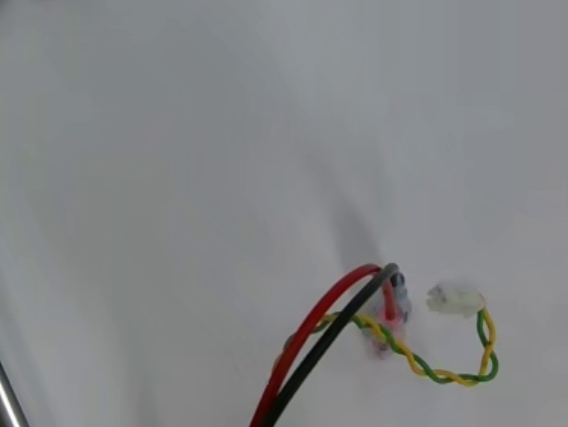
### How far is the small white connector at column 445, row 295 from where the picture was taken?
5.6 in

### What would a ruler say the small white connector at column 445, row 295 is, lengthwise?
0.5 in

